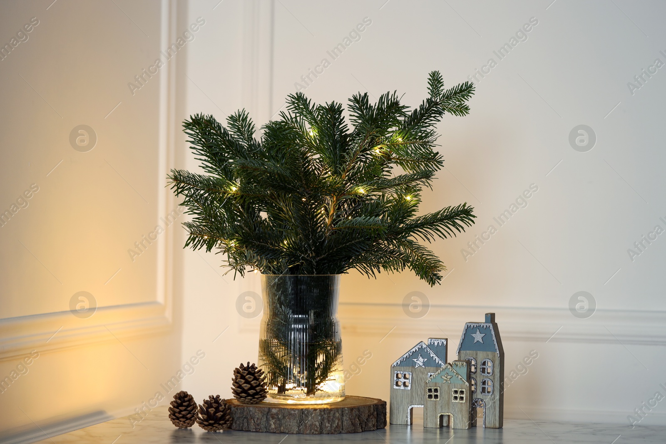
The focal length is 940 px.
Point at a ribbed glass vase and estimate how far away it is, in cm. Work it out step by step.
Pixel: (301, 339)
Opposite edges: (296, 276), (306, 403)
Apparent span = sqrt((306 - 296)**2 + (403 - 276)**2) = 127 px
Real span ~ 19.3 cm
Distance = focal length * real span / apparent span = 940 * 19.3 / 127 = 142.9 cm
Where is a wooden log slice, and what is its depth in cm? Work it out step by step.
Pixel: (310, 416)
Opposite edges: (232, 417), (385, 415)
Apparent span = sqrt((385 - 232)**2 + (417 - 415)**2) = 153 px
Real span ~ 22.7 cm
Distance = focal length * real span / apparent span = 940 * 22.7 / 153 = 139.5 cm
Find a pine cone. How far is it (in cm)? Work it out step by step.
Pixel: (249, 384)
Opposite edges: (241, 362), (253, 403)
Apparent span = sqrt((253 - 241)**2 + (403 - 362)**2) = 43 px
Real span ~ 6.4 cm
Distance = focal length * real span / apparent span = 940 * 6.4 / 43 = 139.9 cm
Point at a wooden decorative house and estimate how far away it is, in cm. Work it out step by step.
Pixel: (485, 369)
Opposite edges: (486, 313), (491, 427)
Apparent span = sqrt((491 - 486)**2 + (427 - 313)**2) = 114 px
Real span ~ 18.0 cm
Distance = focal length * real span / apparent span = 940 * 18.0 / 114 = 148.4 cm
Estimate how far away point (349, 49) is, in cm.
182.9
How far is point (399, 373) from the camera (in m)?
1.469
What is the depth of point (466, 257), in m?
1.753
